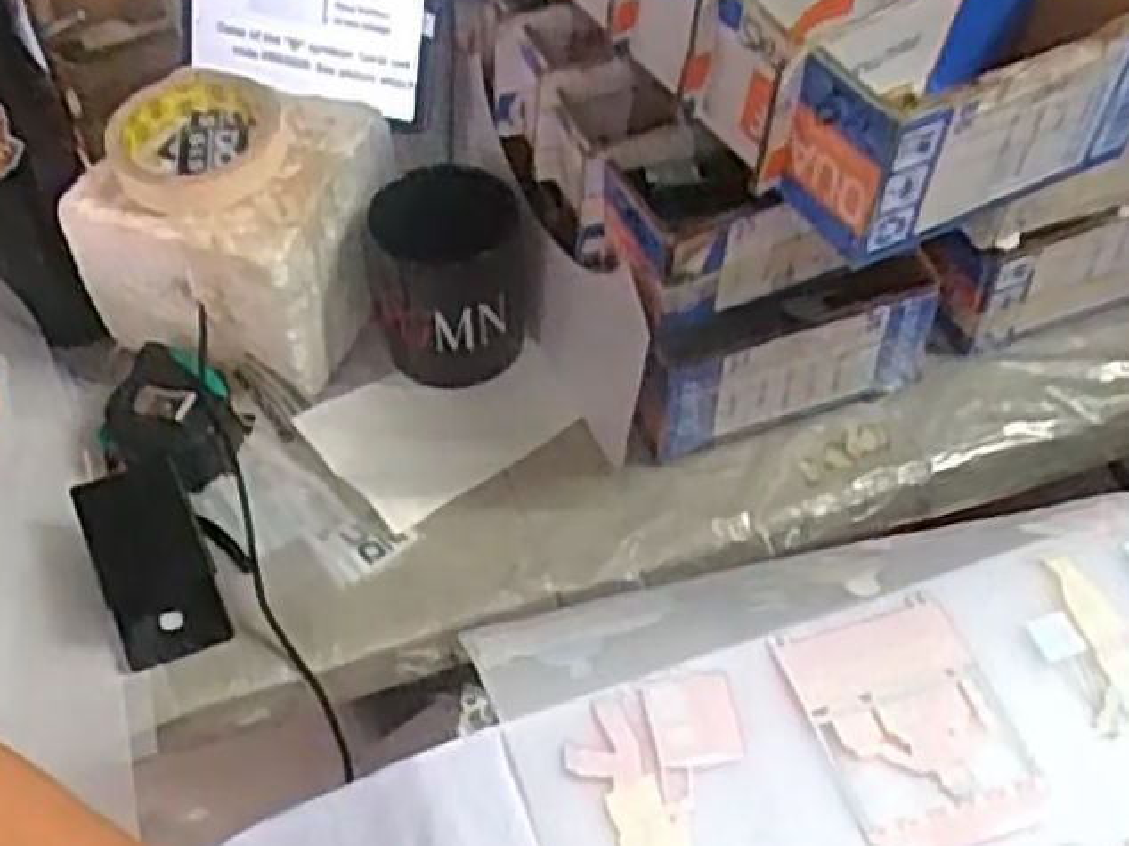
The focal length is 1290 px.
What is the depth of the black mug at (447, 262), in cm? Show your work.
Opposite edges: (447, 163), (447, 389)
True size ≈ 12.7 cm
Size in pixels = 389 - 163 = 226 px
Depth = focal length * true size / size in pixels = 1290 * 12.7 / 226 = 72.5 cm
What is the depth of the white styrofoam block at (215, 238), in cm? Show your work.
Opposite edges: (58, 211), (368, 289)
True size ≈ 18.6 cm
Size in pixels = sqrt((368 - 58)^2 + (289 - 211)^2) = 320 px
Depth = focal length * true size / size in pixels = 1290 * 18.6 / 320 = 75.0 cm
